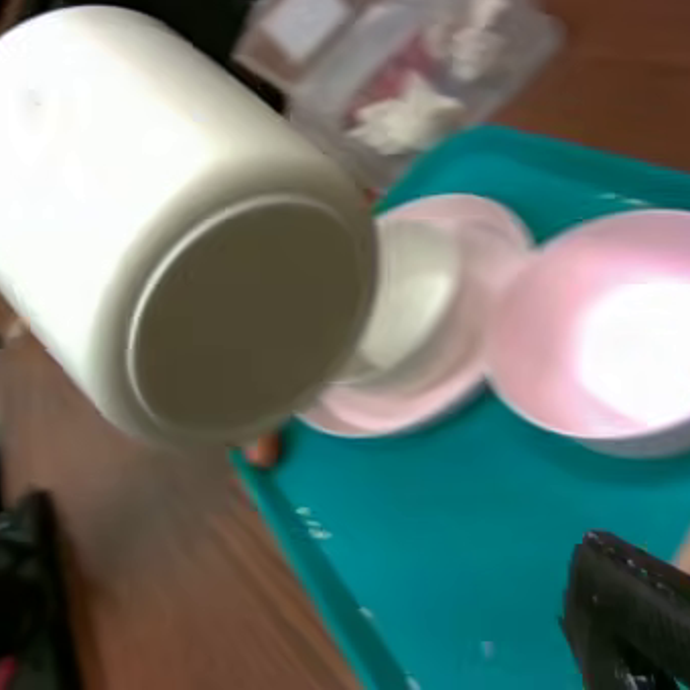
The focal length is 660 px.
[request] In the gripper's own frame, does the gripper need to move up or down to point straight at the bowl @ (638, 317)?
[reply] down
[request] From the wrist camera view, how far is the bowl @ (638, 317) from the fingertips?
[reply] 0.312 m
